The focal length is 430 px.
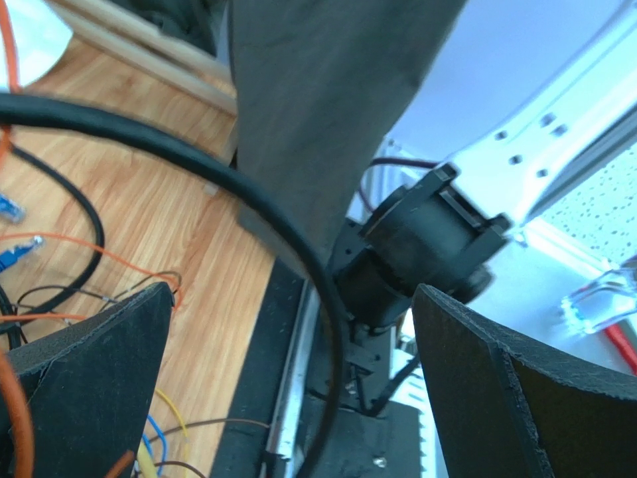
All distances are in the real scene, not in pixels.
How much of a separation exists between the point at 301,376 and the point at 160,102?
0.308 m

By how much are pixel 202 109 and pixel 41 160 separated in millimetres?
187

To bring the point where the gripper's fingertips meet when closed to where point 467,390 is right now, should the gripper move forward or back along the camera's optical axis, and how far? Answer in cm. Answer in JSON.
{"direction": "back", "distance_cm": 4.4}

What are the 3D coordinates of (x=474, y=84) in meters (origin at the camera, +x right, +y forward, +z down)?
(0.198, 0.565, -0.198)

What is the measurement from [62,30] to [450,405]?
17.16 inches

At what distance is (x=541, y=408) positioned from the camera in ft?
0.245

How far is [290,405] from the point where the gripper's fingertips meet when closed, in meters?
0.186

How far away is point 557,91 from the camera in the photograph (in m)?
0.277

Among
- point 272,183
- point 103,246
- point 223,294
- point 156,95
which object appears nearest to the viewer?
point 103,246

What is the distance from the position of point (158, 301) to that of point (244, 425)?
0.620 ft

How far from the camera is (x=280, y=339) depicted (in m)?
0.343

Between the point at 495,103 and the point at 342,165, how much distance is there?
0.359 m

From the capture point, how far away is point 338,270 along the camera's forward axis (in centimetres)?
39.1

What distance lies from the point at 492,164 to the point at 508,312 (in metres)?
0.291

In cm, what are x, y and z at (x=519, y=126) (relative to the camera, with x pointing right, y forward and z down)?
(12.6, 28.0, -7.1)

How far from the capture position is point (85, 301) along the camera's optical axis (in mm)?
277

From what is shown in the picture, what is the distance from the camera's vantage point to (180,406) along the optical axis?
0.269m

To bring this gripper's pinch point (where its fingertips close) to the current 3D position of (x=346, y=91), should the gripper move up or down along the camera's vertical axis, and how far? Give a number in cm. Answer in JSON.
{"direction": "up", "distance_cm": 12.0}

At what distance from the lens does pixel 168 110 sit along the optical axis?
432mm

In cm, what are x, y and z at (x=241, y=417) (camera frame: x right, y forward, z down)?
(-5.3, 29.0, 12.2)

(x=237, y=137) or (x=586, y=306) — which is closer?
(x=237, y=137)

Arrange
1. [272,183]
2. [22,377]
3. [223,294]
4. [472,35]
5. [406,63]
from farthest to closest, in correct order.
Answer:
1. [472,35]
2. [272,183]
3. [223,294]
4. [406,63]
5. [22,377]

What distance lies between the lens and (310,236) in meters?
0.344

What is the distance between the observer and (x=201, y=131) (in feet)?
1.439

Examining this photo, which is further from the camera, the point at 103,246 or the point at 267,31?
the point at 267,31

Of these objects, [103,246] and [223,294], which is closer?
[103,246]

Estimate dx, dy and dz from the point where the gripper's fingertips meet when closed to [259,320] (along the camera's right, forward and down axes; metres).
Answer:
(-0.038, 0.193, 0.044)
